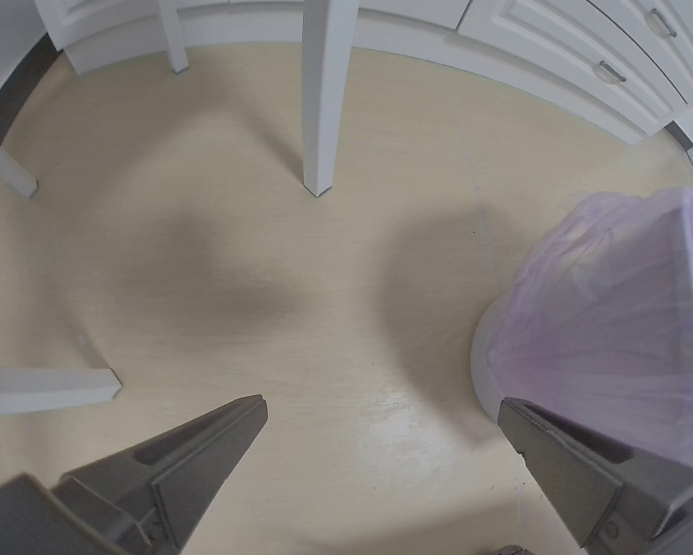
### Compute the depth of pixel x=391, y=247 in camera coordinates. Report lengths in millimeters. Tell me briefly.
Looks like 299 mm.

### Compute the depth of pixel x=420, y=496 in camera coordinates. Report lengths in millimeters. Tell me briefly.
Looks like 228 mm.

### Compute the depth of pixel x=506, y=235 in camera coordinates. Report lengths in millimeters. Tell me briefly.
Looks like 328 mm.

